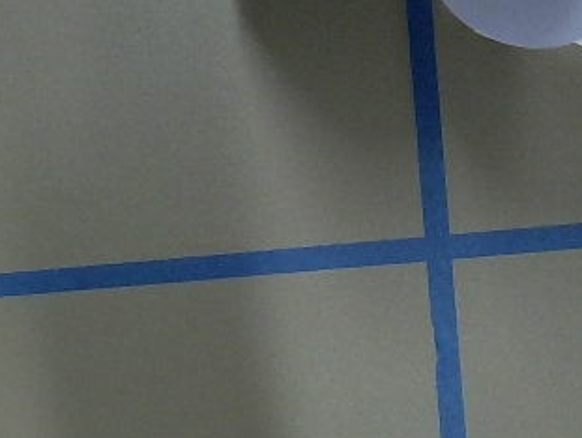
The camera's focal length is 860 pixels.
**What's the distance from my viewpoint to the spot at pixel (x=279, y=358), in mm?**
~354 millimeters

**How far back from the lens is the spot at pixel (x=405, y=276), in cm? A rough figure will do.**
~35 centimeters

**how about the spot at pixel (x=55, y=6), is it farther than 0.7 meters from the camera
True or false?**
False

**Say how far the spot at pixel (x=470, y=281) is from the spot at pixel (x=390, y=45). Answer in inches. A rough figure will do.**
~4 inches

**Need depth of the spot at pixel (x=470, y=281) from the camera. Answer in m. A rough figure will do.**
~0.35 meters

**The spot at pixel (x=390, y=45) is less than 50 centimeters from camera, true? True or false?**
True

